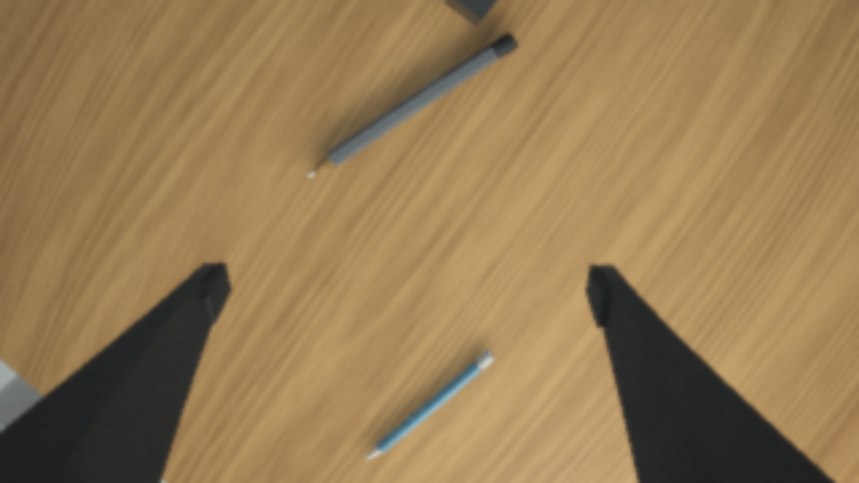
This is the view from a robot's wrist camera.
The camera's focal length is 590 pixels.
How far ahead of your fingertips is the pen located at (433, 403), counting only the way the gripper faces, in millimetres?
136 millimetres

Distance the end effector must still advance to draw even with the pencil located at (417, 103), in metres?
0.188 metres

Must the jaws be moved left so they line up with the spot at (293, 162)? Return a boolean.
True

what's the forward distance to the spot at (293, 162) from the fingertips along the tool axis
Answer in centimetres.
18.3 centimetres

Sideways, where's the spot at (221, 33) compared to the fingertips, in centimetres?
Left by 12.0 centimetres

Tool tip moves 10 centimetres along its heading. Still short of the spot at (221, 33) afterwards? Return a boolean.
True

